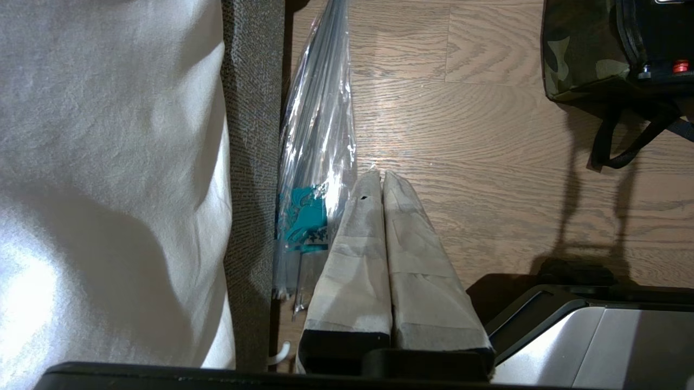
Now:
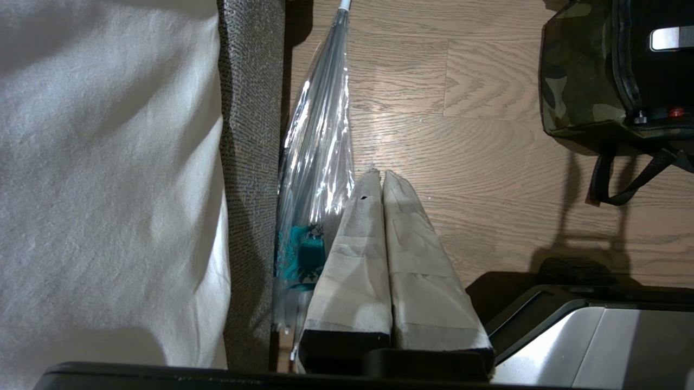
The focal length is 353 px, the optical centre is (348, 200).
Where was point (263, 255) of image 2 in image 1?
[264, 209]
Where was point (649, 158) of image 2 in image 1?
[650, 122]
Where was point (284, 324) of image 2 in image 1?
[285, 289]
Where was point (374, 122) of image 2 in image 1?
[376, 88]
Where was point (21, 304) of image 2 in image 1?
[19, 140]
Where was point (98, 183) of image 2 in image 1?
[98, 51]
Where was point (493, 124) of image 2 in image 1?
[494, 90]
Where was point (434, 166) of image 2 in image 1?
[435, 132]
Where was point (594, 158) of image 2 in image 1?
[596, 124]
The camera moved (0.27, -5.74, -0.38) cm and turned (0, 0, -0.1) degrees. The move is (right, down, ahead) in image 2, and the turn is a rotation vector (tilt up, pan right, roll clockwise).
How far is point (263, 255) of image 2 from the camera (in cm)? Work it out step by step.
Match in image 1: (264, 209)
Lens distortion: small
With the camera's turn undone = (264, 209) rotated by (0, 0, 0.1) degrees = (264, 209)
Disparity in y = 209 − 255 = -46 px
Pixels from centre = 209 − 200 = 9 px
Depth = (focal length × move down − pixels from centre × move ahead) / disparity = (353 × (-5.74) − 9 × (-0.38)) / (-46) = (-2026.22 − (-3.42)) / (-46) = -2022.8 / (-46) = 44.0 cm
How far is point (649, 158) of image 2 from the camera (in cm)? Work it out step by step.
Match in image 1: (650, 122)
Lens distortion: small
With the camera's turn undone = (650, 122) rotated by (0, 0, 0.1) degrees = (650, 123)
Disparity in y = 123 − 158 = -35 px
Pixels from centre = 123 − 200 = -77 px
Depth = (focal length × move down − pixels from centre × move ahead) / disparity = (353 × (-5.74) − (-77) × (-0.38)) / (-35) = (-2026.22 − 29.26) / (-35) = -2055.48 / (-35) = 58.7 cm
